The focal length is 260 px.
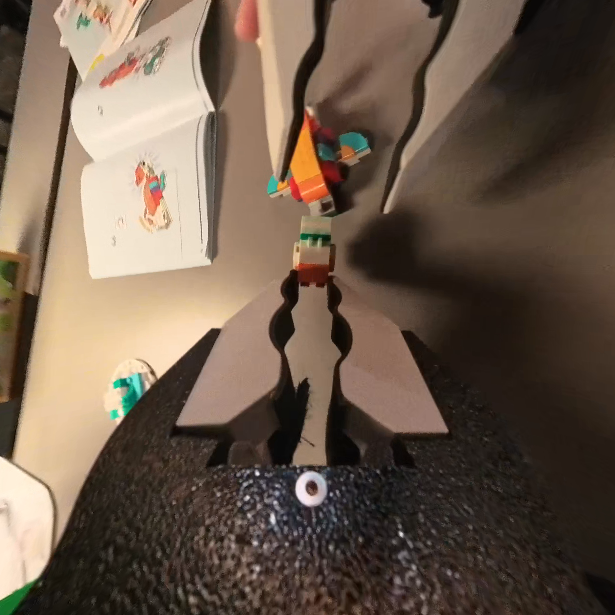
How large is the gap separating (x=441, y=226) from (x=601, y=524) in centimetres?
14.8

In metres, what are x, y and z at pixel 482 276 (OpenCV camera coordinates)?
(0.089, -0.016, 0.134)

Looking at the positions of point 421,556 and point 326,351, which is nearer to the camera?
point 421,556

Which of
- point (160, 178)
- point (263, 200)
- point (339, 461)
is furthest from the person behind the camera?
point (160, 178)

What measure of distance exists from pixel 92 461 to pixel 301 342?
268mm

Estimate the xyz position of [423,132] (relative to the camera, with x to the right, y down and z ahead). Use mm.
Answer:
(43, -65, 97)

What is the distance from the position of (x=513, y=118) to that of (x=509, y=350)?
0.381 feet

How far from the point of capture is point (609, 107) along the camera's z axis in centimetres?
11.6

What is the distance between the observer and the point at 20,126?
0.388m

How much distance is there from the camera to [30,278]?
0.350 m

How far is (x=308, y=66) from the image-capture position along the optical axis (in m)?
0.098

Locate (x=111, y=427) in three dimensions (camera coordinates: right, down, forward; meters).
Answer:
(-0.190, 0.117, 0.260)

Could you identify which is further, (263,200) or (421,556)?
(263,200)

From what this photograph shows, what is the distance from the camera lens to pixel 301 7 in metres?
0.085

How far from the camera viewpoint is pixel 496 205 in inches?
5.23

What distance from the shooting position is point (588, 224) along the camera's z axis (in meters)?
0.117

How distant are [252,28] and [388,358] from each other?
167mm

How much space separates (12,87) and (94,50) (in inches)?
140.03

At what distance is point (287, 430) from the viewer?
0.581ft

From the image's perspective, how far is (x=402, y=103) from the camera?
15.5 cm

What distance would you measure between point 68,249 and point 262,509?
0.394 m

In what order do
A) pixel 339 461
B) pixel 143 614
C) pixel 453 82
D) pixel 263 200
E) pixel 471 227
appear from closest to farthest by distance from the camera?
pixel 143 614, pixel 453 82, pixel 471 227, pixel 339 461, pixel 263 200
